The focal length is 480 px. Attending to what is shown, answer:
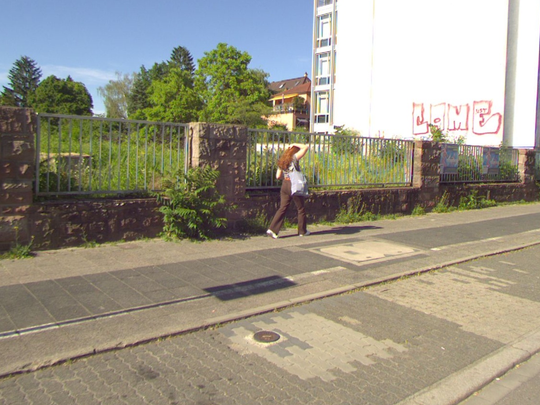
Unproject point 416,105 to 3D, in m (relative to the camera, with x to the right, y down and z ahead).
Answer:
(9.13, -5.81, 29.52)

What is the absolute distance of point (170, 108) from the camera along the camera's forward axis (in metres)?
61.0

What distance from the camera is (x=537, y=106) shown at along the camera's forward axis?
25.4 metres

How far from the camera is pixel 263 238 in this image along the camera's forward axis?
7.81m

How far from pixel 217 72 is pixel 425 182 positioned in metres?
41.6

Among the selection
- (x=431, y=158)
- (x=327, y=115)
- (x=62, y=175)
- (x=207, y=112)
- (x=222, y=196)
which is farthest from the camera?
(x=207, y=112)

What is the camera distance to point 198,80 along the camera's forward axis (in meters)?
53.2

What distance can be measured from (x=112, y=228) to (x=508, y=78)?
24376mm

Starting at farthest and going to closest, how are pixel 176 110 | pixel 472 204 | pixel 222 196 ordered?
pixel 176 110, pixel 472 204, pixel 222 196

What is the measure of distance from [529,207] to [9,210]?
13942mm

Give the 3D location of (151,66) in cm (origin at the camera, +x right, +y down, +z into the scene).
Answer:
(-1746, -1929, 6898)

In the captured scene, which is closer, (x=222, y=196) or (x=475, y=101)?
(x=222, y=196)

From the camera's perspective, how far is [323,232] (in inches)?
342

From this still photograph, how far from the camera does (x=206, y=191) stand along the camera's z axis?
25.8 ft

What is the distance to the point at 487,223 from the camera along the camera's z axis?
1089cm

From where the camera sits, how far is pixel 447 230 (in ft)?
31.2

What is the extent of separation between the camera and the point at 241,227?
849cm

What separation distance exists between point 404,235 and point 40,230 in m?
5.98

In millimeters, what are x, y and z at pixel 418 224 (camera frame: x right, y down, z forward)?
(3156, 441, 10249)

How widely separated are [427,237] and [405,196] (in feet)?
11.2

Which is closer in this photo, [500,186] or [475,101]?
[500,186]

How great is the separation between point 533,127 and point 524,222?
670 inches

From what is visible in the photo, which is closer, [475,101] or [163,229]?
[163,229]
